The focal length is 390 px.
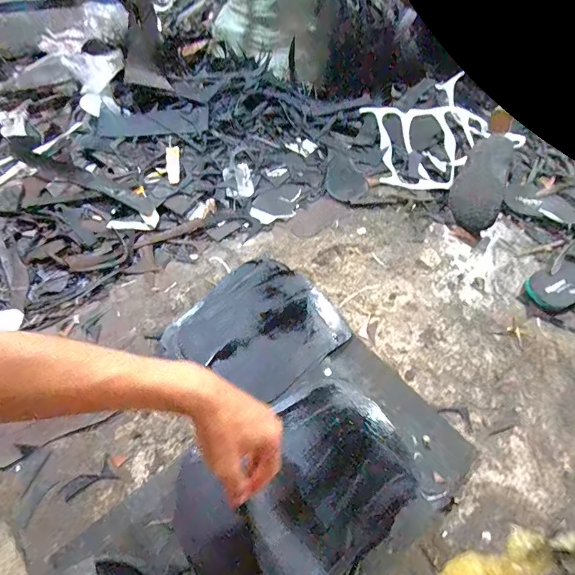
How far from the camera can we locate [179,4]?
3.995 feet

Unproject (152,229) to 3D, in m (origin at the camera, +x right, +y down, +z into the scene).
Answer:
(-0.283, -0.122, 0.808)

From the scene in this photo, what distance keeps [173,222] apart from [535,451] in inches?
30.37

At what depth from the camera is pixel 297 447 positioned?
0.48 meters

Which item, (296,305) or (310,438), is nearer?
(310,438)

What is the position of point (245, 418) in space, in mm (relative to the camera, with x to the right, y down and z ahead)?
(-38, 121, 358)

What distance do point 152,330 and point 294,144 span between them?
558 millimetres

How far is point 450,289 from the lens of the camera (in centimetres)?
75.2

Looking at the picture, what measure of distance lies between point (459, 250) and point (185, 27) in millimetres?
1023

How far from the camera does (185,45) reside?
1124 millimetres

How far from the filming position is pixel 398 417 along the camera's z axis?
60.6 cm

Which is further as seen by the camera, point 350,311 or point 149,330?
point 350,311

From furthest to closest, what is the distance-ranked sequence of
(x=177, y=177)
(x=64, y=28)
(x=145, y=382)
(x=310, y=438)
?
(x=64, y=28)
(x=177, y=177)
(x=310, y=438)
(x=145, y=382)

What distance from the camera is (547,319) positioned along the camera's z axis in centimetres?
73.3

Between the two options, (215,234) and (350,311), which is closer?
(350,311)

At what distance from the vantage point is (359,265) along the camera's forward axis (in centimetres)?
76.6

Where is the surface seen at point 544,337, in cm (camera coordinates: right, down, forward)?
(47.4, 9.2, 71.2)

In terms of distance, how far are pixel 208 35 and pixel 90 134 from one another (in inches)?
19.77

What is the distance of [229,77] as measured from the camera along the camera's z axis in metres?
0.99

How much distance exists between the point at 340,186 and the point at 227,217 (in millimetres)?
263

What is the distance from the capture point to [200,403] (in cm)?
33.8

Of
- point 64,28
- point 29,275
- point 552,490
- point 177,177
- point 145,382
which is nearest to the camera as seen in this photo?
point 145,382

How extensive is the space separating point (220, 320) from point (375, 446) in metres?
0.31
